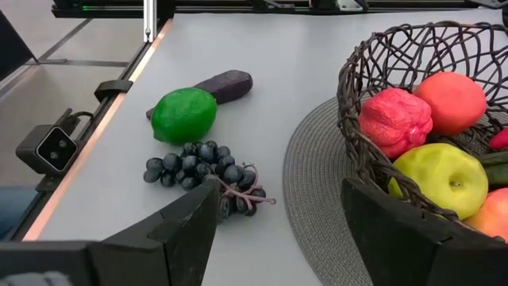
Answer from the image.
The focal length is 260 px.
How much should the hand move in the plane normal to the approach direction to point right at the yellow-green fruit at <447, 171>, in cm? right: 14.9 cm; down: 4.0 cm
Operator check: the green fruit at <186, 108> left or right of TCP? left
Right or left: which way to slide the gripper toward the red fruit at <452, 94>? right
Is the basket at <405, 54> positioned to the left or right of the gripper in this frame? right
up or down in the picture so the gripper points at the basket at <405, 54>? up
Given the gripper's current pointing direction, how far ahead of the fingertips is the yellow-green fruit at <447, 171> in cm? 9.4 cm
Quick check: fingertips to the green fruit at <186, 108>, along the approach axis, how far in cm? 20.3 cm
